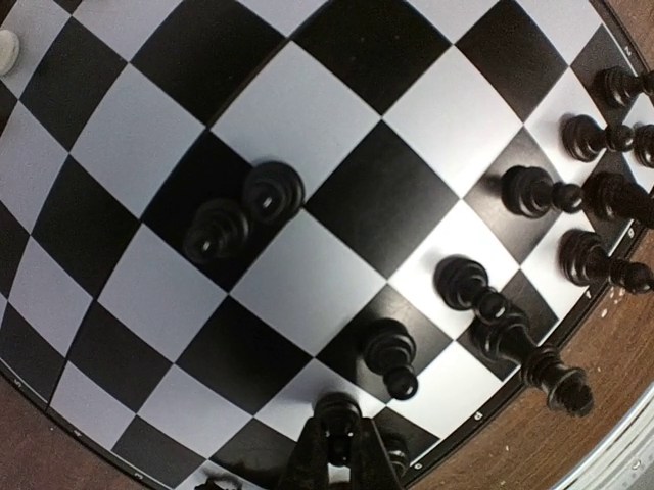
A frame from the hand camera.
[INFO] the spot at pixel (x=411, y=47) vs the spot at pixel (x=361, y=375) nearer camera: spot at pixel (x=411, y=47)
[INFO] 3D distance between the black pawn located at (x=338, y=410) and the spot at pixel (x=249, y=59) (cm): 10
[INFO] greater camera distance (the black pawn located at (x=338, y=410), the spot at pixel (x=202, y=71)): black pawn located at (x=338, y=410)
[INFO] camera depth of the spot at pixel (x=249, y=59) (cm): 8
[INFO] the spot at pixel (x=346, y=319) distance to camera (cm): 10
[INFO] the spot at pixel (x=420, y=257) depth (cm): 9
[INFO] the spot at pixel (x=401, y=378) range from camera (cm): 8
